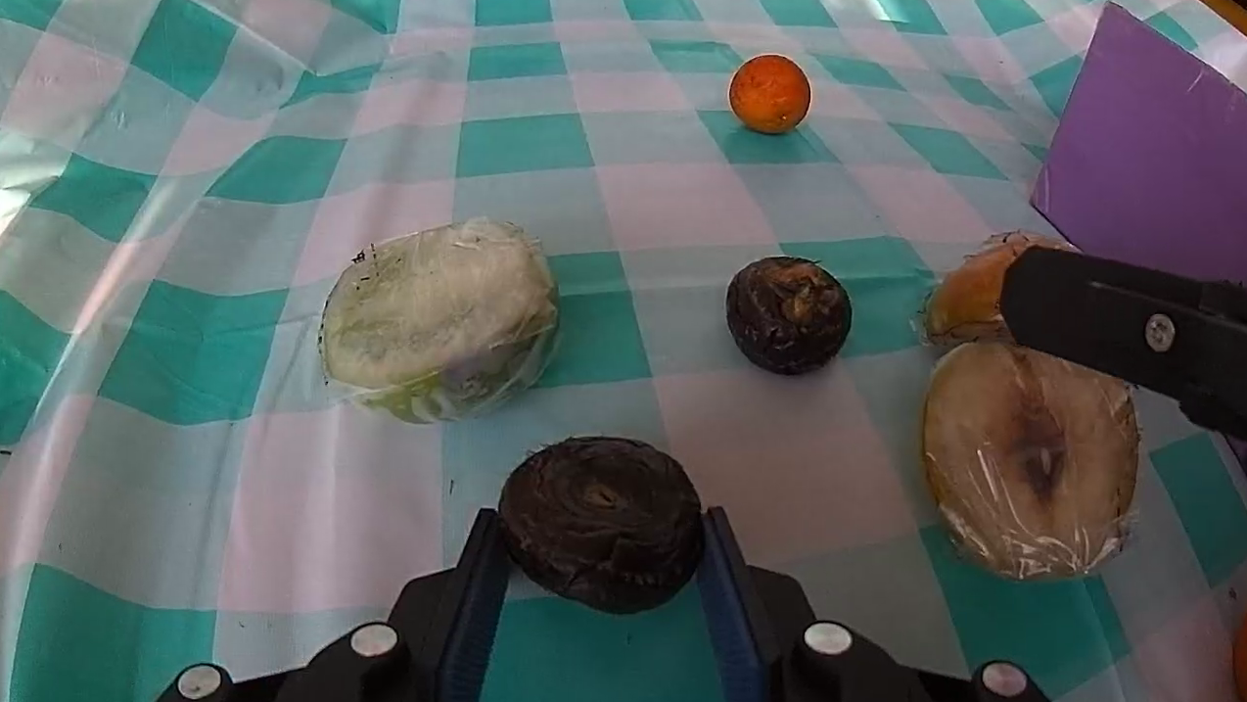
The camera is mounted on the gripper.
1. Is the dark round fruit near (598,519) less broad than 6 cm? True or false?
true
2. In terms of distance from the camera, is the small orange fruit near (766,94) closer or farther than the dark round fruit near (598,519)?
farther
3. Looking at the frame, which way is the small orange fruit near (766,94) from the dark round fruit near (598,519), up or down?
up
